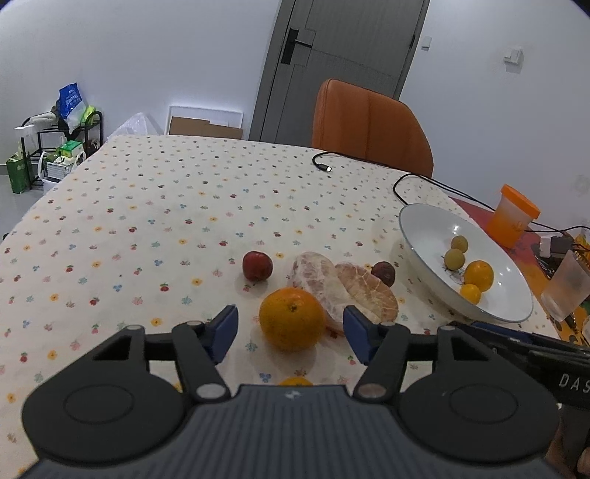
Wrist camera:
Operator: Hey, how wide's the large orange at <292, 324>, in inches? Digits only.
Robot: 1.6
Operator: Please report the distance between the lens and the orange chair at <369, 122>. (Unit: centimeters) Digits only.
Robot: 67.7
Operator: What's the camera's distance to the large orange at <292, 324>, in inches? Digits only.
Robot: 6.1
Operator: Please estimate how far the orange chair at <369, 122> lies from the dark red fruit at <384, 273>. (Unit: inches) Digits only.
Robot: 23.2
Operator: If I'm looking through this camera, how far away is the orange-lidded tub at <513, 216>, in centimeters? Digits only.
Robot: 40.2
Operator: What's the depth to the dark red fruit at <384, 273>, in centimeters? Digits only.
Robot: 23.2
